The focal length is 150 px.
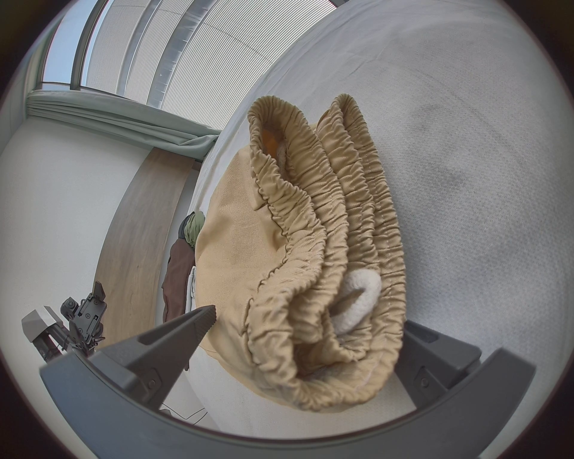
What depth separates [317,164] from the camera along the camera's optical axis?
2.96 inches

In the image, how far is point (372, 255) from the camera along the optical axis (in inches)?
2.51

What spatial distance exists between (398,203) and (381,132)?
0.050 metres

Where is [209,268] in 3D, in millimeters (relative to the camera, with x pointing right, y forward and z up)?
(-80, 148, -40)

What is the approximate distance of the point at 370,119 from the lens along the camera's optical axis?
87mm

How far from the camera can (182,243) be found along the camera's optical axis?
1.528 ft

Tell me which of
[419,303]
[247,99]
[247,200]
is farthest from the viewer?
[247,99]

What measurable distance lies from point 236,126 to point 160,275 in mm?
875

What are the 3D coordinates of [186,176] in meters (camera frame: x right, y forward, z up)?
(-0.797, 1.074, 0.425)

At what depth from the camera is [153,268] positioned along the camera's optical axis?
0.706m

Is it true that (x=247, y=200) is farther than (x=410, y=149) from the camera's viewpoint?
Yes

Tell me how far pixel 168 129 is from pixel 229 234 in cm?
132.5

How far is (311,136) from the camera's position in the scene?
0.075 meters

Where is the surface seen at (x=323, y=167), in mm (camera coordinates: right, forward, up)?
(19, 74, 32)

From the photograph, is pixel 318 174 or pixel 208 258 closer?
pixel 318 174

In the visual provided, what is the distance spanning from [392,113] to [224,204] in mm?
163

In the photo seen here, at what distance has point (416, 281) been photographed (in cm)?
5.3

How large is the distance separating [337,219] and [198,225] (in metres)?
0.445

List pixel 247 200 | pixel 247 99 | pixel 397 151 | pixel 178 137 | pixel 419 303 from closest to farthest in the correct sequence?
pixel 419 303
pixel 397 151
pixel 247 200
pixel 247 99
pixel 178 137

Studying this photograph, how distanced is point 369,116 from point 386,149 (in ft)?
0.119

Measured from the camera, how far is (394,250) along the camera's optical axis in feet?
0.205

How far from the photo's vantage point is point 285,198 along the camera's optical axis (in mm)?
80

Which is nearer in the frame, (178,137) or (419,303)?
(419,303)
